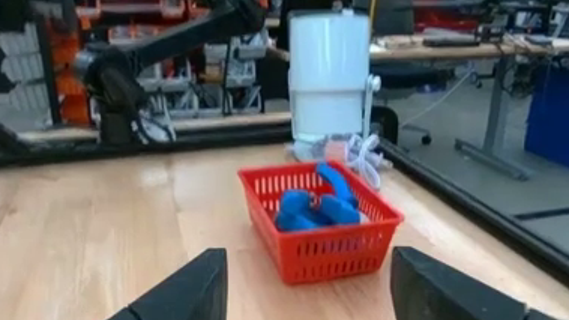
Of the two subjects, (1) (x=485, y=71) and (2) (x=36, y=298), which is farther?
(1) (x=485, y=71)

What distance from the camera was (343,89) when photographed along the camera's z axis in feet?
2.127

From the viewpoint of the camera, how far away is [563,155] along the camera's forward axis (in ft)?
9.975

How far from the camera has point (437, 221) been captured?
522 mm

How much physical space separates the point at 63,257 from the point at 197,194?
0.183 m

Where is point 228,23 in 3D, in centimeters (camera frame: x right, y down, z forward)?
(-8.9, -21.6, 77.9)

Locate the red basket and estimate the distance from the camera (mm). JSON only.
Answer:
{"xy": [296, 248], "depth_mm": 391}

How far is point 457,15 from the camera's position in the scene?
145.63 inches

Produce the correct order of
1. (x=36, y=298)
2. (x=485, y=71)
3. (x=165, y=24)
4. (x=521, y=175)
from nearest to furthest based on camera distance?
(x=36, y=298), (x=165, y=24), (x=521, y=175), (x=485, y=71)

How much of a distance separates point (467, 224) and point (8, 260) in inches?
18.09

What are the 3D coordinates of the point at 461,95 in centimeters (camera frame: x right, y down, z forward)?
(156.4, -56.7, 439.5)

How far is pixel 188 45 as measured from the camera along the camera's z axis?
0.759 meters

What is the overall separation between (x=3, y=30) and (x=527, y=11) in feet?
11.176

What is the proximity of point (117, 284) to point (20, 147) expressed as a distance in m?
0.377

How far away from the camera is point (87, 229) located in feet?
1.652

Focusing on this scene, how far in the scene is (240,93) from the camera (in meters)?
2.277

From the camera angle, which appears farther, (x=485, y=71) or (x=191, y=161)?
(x=485, y=71)

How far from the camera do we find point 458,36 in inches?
107.59
